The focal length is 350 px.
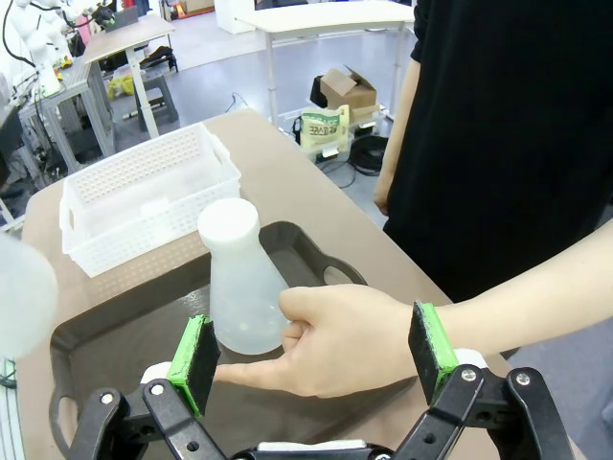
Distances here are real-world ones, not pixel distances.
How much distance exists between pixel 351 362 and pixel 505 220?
0.880 feet

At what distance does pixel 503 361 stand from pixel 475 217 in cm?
18.0

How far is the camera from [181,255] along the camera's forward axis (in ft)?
1.591

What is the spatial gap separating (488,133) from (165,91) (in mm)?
2560

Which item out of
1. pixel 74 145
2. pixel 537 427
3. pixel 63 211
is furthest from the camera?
pixel 74 145

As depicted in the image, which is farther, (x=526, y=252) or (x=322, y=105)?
(x=322, y=105)

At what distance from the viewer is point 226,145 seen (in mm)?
683

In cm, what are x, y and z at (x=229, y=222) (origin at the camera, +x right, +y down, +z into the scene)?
(-6.2, -1.2, 27.3)

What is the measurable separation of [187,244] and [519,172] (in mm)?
450

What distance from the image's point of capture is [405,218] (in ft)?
1.664

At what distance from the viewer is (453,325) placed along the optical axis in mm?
224

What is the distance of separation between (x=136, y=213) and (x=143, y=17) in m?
2.477

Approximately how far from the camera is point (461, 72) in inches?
12.63

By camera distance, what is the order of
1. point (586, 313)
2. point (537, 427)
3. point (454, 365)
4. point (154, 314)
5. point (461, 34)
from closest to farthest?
1. point (537, 427)
2. point (454, 365)
3. point (586, 313)
4. point (461, 34)
5. point (154, 314)

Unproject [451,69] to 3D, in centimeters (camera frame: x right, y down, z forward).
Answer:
(16.0, -18.7, 33.4)

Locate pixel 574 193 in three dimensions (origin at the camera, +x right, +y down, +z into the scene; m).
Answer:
(0.272, -0.046, 0.279)

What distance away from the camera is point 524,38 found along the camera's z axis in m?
0.244

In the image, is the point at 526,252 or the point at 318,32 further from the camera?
the point at 318,32

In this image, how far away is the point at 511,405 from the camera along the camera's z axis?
3.02 inches

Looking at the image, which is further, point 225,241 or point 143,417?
point 225,241

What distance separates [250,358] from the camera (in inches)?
14.67

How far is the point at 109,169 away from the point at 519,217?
0.643m

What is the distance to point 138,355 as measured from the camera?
1.227 feet
